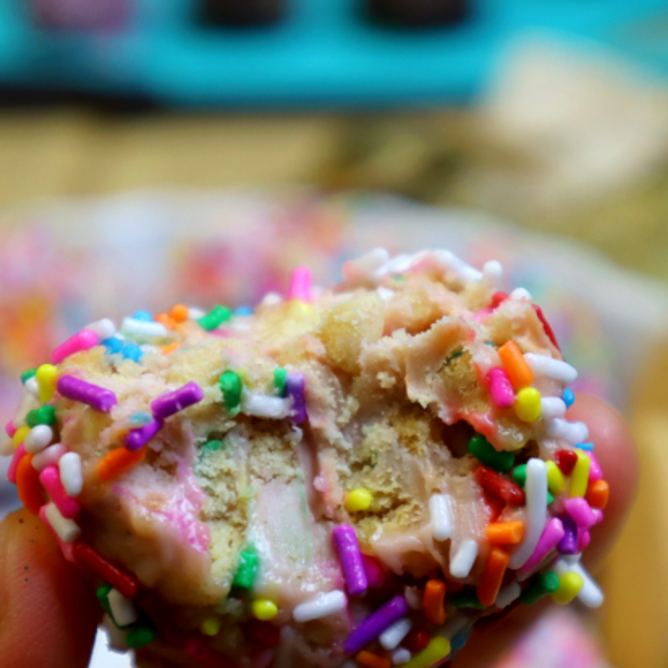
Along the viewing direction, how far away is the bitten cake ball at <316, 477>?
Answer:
11.2 cm
